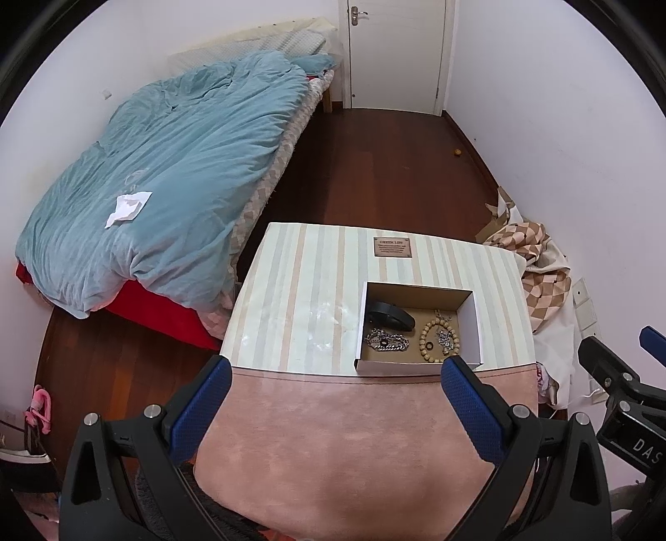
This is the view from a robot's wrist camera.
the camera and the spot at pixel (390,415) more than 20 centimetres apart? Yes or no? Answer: yes
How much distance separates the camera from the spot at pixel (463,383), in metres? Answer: I'd estimate 0.086 metres.
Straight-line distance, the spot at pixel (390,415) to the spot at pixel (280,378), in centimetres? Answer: Just about 17.8 centimetres.
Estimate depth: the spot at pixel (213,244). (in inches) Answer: 17.0 inches, roughly.
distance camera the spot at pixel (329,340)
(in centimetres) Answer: Close to 40.5 centimetres.
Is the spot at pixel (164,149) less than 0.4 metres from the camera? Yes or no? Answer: no
